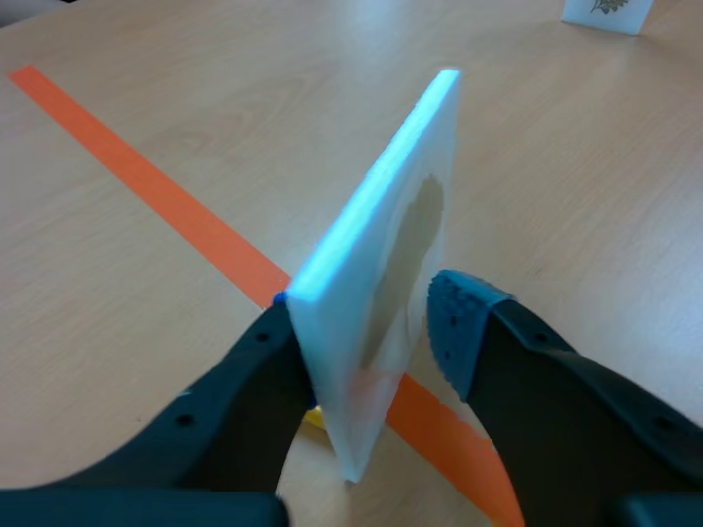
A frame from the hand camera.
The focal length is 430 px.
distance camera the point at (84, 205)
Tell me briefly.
0.232 meters or so.
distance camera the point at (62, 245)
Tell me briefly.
0.216 meters or so.
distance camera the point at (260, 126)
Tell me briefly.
0.267 meters or so.
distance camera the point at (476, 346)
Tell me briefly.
0.111 meters or so.
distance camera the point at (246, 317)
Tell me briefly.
0.183 meters or so.
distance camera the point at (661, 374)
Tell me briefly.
0.158 meters or so.
